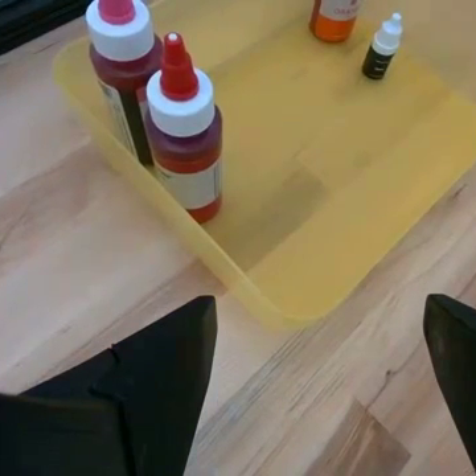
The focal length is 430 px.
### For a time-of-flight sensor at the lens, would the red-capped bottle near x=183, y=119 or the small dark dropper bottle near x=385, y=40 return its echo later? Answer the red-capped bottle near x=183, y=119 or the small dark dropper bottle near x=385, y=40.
The small dark dropper bottle

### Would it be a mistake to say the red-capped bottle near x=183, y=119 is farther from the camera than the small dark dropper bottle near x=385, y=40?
Yes

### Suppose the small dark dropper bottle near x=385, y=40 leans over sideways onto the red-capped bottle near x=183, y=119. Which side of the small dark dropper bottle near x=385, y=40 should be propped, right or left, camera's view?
Left

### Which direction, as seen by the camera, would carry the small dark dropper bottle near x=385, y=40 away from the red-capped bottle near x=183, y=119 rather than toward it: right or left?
Right

